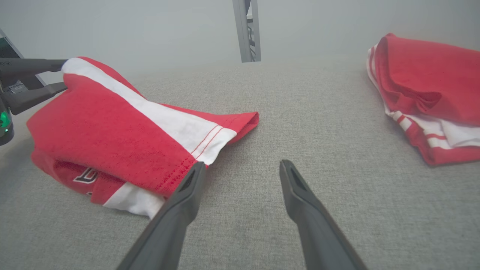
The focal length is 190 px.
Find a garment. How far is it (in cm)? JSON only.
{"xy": [120, 143], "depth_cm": 12.8}
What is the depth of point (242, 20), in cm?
56.9
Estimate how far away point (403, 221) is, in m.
0.116
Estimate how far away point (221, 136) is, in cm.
14.3
